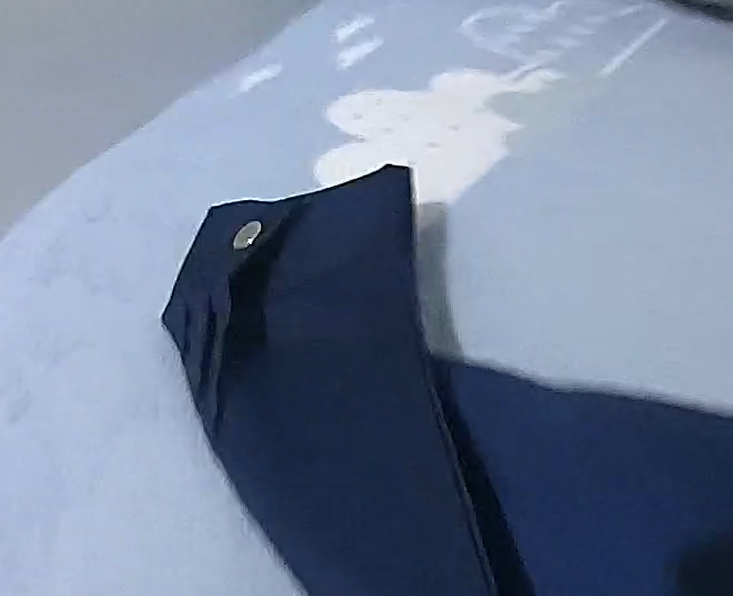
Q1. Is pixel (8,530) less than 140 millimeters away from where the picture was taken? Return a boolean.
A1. False

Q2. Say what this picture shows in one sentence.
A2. A piece of dark fabric with a round button or snap near one end lies on a pale blue surface with a white printed design.

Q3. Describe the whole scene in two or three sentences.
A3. A dark piece of cloth, with a round button or snap near its upper end, is spread over a soft, light-coloured surface. The surface has a white shape and some pale marks printed on it. A plain grey area shows in the upper left corner.

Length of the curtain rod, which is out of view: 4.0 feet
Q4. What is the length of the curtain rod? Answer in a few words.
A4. 4.0 feet

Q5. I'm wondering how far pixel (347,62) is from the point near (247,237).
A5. Going straight from the point near (247,237) to pixel (347,62) covers 194 millimeters.

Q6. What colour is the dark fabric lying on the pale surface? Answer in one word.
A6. Navy

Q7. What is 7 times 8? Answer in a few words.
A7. It is 56

